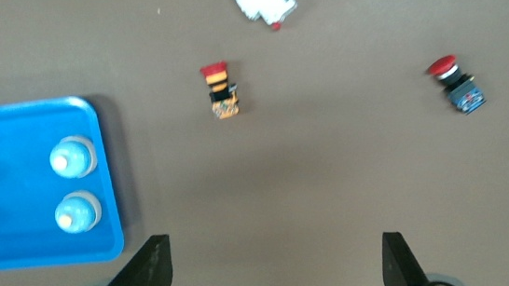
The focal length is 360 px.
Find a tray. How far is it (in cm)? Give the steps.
Pixel: (34, 126)
Endpoints: (48, 99), (62, 264)
Size in pixels = √((62 − 48)² + (264 − 99)²) = 166 px
Actual size ≈ 26.9 cm
Distance = focal length × actual size / size in pixels = 360 × 26.9 / 166 = 58.3 cm
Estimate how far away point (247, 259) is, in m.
0.578
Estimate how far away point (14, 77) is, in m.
0.563
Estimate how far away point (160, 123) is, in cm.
55.4
